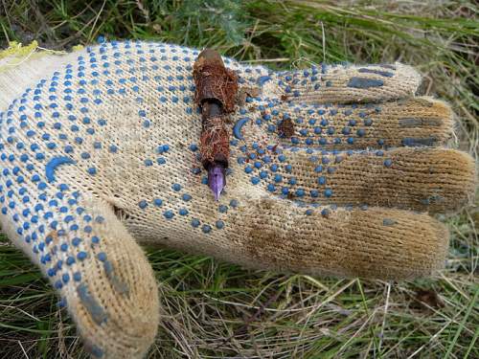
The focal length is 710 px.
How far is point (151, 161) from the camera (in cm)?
28.1
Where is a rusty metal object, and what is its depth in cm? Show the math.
Pixel: (214, 114)
Edges: (210, 49), (217, 198)
Apparent size = sqrt((217 - 210)^2 + (198 - 49)^2) = 149 px
Real size: about 6.1 cm
Depth = focal length * real size / apparent size = 710 * 6.1 / 149 = 29.1 cm
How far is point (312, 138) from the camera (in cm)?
29.8
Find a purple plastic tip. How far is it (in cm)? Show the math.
Pixel: (216, 180)
Edges: (216, 165), (216, 200)
Apparent size = 200 - 165 = 35 px
Real size: about 1.4 cm
Depth = focal length * real size / apparent size = 710 * 1.4 / 35 = 28.4 cm
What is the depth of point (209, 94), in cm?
28.6
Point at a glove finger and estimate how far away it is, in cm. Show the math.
Pixel: (373, 177)
Edges: (246, 171), (474, 179)
Apparent size = sqrt((474 - 246)^2 + (179 - 171)^2) = 228 px
Real size: about 9.1 cm
Depth = focal length * real size / apparent size = 710 * 9.1 / 228 = 28.3 cm
